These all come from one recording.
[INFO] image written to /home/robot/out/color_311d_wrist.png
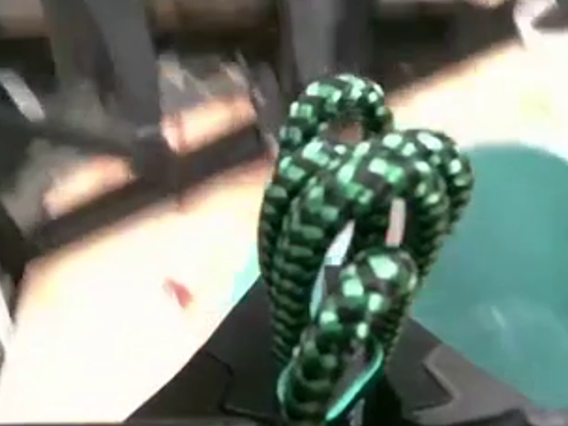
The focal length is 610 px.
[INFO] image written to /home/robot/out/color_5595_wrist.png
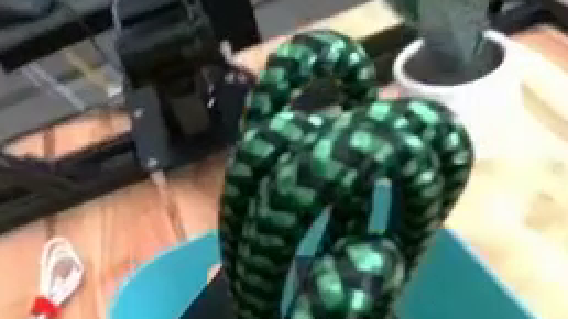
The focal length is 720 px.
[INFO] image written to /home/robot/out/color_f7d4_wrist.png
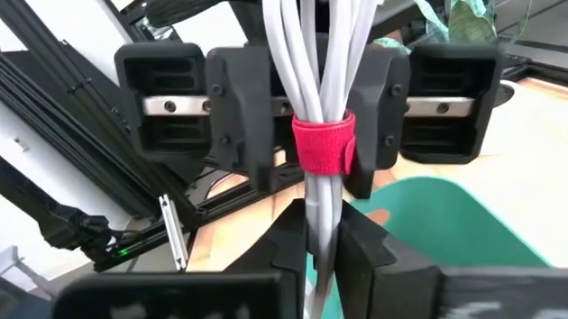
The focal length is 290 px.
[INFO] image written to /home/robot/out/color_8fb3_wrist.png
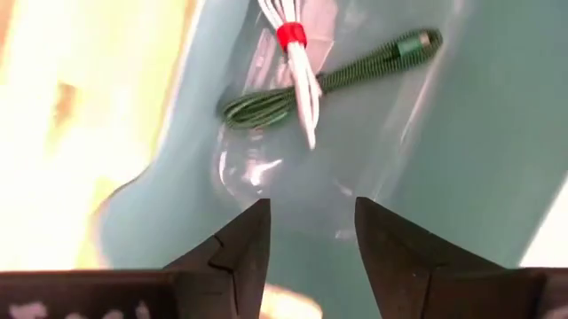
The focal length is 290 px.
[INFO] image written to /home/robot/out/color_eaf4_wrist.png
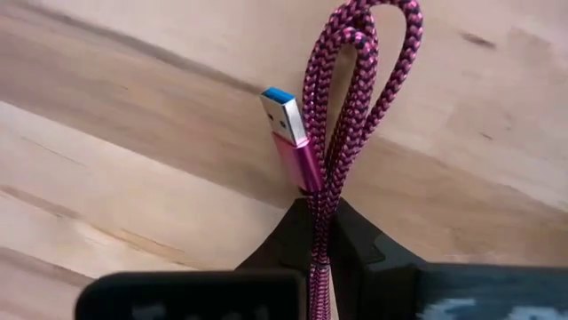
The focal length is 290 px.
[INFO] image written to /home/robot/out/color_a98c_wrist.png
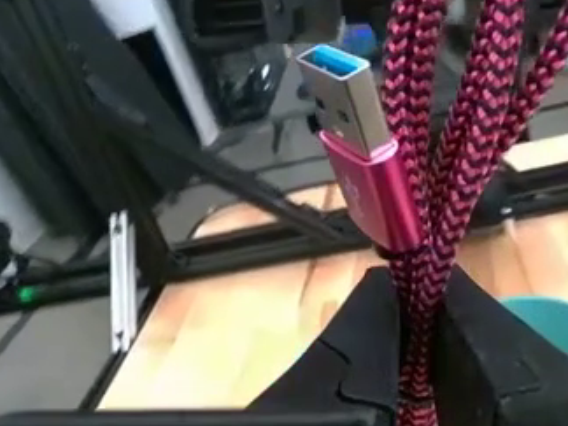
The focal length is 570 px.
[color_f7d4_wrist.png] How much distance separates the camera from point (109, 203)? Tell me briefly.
It's roughly 113.5 inches from the lens.

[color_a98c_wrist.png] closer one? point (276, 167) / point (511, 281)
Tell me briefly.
Point (511, 281).

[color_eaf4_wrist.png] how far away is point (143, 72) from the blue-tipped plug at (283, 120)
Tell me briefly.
2.5 inches

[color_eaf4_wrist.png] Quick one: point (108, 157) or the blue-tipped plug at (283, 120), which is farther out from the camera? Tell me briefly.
My answer is point (108, 157).

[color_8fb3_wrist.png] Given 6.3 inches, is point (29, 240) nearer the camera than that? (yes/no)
No.

